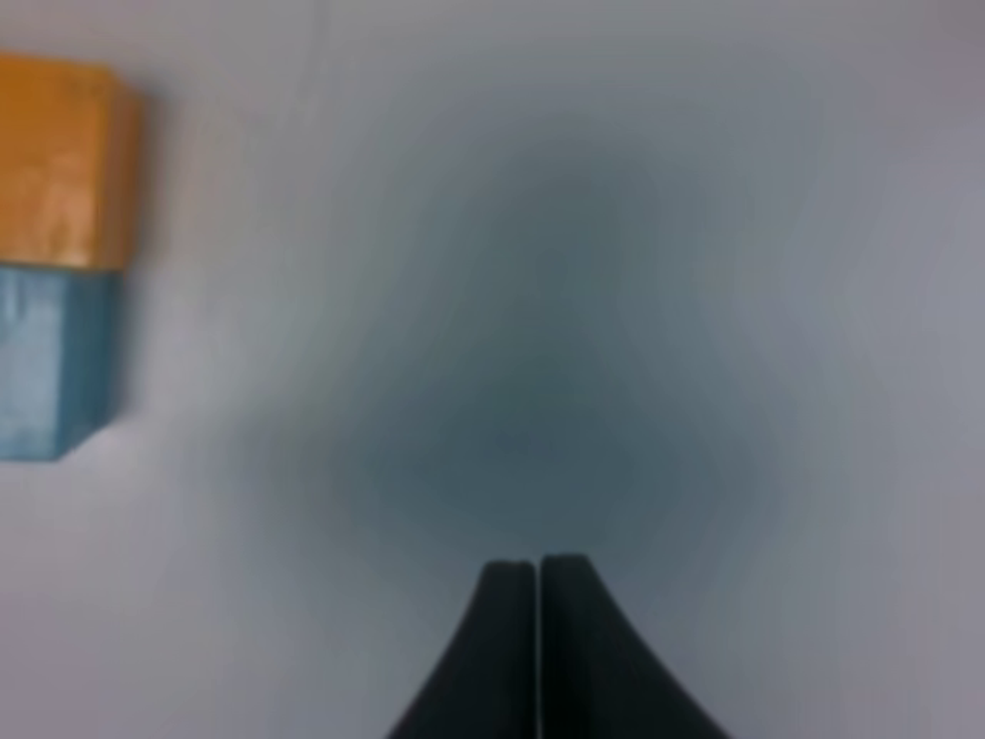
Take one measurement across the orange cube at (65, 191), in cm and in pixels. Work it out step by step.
Real size ≈ 4.0 cm
Edge pixels: (63, 267), (70, 64)
Size in pixels = √((70 − 63)² + (267 − 64)²) = 203 px
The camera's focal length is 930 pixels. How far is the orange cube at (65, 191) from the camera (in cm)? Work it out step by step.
Distance = focal length × real size ÷ size in pixels = 930 × 4.0 ÷ 203 = 18.3 cm
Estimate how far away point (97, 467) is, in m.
0.228
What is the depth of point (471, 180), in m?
0.237
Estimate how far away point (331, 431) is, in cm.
23.6
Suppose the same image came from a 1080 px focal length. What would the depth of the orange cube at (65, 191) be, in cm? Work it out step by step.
Distance = focal length × real size ÷ size in pixels = 1080 × 4.0 ÷ 203 = 21.3 cm
